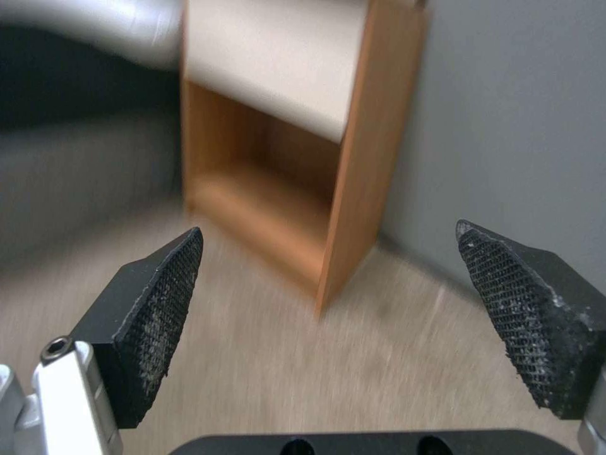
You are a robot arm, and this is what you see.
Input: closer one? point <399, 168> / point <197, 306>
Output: Point <197, 306>
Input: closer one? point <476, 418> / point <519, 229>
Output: Point <476, 418>
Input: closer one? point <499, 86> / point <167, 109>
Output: Point <499, 86>
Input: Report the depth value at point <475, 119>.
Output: ~57.4 cm
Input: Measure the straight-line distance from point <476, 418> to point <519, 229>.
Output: ~32.9 cm
